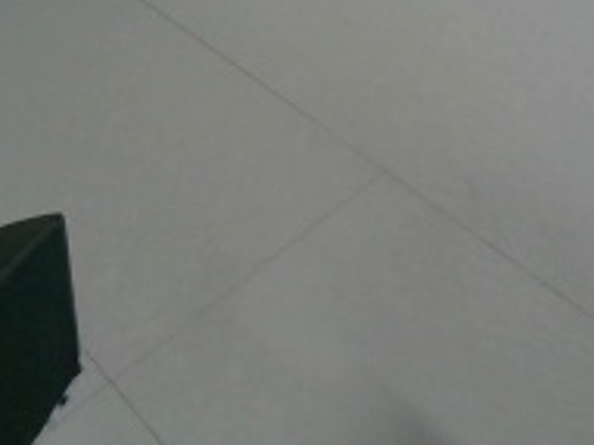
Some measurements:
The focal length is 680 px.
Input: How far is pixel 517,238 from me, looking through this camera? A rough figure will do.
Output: Approximately 18 cm.
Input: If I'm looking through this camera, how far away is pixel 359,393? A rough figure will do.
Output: Approximately 16 cm.
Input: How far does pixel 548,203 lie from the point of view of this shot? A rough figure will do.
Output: Approximately 19 cm.
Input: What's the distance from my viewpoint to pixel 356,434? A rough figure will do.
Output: Approximately 15 cm.
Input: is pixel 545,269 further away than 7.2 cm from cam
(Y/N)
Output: Y.
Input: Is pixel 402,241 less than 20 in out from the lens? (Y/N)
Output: Y.
